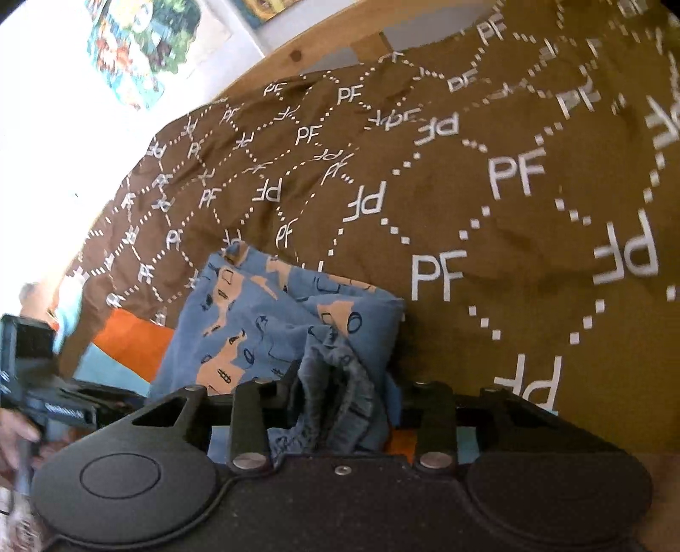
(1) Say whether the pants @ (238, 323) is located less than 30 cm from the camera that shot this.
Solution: yes
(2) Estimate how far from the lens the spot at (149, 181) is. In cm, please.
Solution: about 42.2 cm
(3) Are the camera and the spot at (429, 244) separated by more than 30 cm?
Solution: no
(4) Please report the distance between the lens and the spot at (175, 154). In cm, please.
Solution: about 42.9 cm
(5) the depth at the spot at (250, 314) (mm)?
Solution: about 199 mm
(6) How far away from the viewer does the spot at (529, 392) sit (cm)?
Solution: about 11.0 cm
